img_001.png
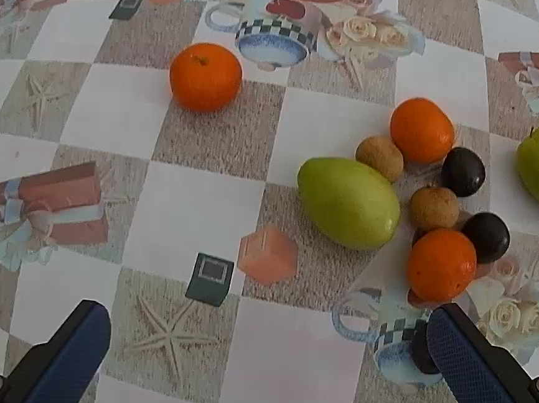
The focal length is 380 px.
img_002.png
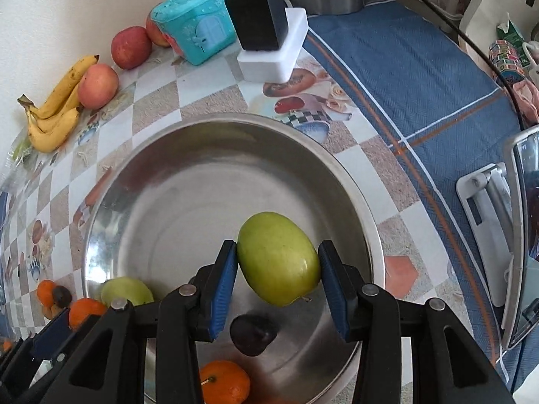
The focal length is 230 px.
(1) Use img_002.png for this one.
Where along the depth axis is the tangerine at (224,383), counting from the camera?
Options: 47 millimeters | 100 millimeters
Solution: 100 millimeters
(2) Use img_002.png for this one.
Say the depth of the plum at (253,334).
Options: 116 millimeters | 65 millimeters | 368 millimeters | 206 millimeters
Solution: 116 millimeters
